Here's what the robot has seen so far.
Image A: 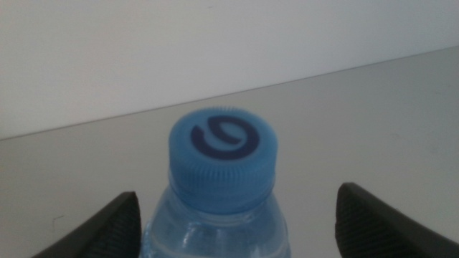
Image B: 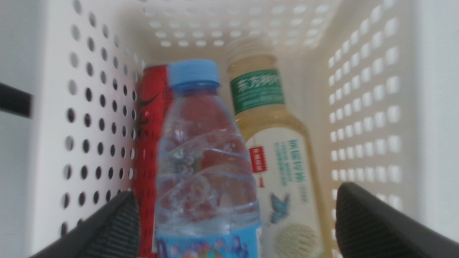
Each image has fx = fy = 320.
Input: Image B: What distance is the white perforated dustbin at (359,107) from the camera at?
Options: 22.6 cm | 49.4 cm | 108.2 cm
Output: 22.6 cm
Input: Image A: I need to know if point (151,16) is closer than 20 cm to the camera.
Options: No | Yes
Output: No
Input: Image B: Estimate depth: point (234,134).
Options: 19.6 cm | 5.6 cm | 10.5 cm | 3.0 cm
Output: 19.6 cm
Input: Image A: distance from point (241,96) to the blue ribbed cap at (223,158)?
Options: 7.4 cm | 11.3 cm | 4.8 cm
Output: 11.3 cm
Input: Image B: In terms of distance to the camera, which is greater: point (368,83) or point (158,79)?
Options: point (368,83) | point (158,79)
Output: point (158,79)
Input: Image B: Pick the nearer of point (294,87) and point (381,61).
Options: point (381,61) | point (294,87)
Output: point (381,61)
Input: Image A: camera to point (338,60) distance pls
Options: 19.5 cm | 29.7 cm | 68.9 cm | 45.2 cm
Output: 45.2 cm
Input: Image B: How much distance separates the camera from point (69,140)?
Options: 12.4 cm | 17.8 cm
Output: 17.8 cm
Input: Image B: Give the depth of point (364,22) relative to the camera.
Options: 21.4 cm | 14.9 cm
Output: 21.4 cm
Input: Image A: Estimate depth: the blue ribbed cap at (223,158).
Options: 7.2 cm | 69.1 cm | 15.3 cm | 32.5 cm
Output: 32.5 cm
